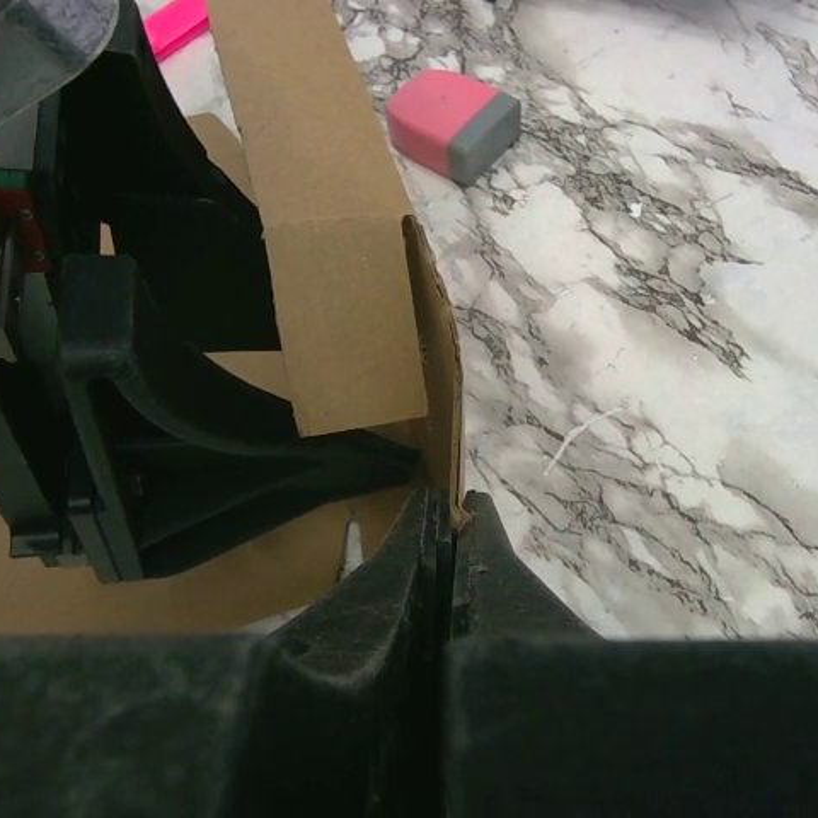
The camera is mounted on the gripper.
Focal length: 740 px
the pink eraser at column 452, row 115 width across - 2.2 inches.
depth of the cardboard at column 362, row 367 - 5.7 inches.
